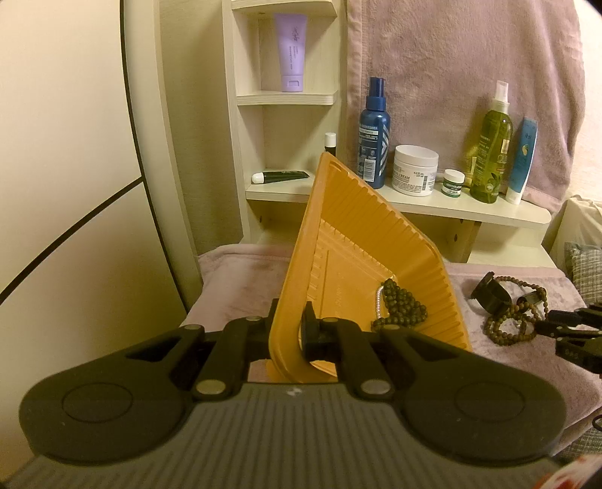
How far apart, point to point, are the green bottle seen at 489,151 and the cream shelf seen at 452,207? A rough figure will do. 10 cm
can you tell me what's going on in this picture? a black gripper is holding a tilted plastic container with beads in it, in front of shelves of toiletries and a surface covered with a pinkish towel.
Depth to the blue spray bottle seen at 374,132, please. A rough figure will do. 33 cm
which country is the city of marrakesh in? marrakesh is in morocco.
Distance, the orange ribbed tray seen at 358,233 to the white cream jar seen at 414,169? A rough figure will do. 12 cm
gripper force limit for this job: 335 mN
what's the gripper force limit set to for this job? 335 mN
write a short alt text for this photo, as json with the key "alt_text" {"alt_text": "a robot gripper holding up a tilted container near shelves of toiletries"}
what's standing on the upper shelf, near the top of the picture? a light purple tube
